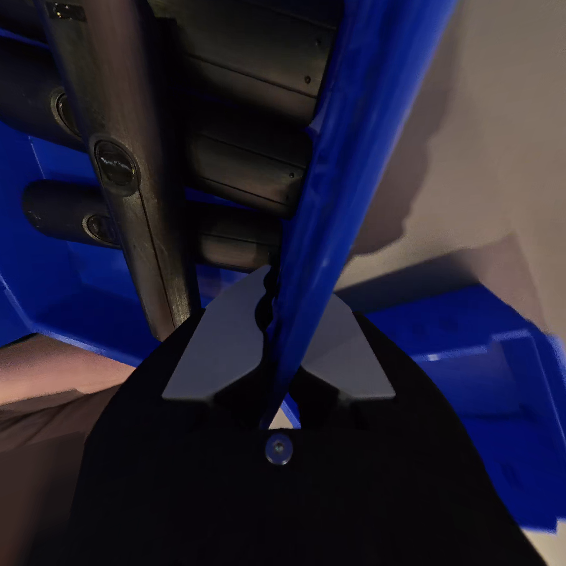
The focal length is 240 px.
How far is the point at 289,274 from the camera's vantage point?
0.097 m

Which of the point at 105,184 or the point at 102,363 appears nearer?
the point at 105,184

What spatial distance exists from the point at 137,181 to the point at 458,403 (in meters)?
0.401

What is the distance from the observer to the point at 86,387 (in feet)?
1.137

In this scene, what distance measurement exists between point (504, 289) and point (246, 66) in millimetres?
282

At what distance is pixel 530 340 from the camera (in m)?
0.176

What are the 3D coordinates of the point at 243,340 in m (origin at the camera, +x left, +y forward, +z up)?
(0.014, 0.082, -0.020)

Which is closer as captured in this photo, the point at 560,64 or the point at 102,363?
the point at 560,64

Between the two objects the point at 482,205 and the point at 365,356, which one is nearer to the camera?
the point at 365,356

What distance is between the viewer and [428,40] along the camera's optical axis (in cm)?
3.8

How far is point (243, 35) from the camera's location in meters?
0.089

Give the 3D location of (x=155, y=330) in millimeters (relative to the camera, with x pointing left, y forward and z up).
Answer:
(85, 158, -31)

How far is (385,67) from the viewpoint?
4.1 centimetres

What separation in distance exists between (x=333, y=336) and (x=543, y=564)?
0.058 metres

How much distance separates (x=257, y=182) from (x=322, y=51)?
0.176 ft

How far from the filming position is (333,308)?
9.7 centimetres

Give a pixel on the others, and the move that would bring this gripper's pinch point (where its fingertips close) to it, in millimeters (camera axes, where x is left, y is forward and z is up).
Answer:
(122, 171), offset (70, -40, 43)

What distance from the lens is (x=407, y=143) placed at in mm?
207
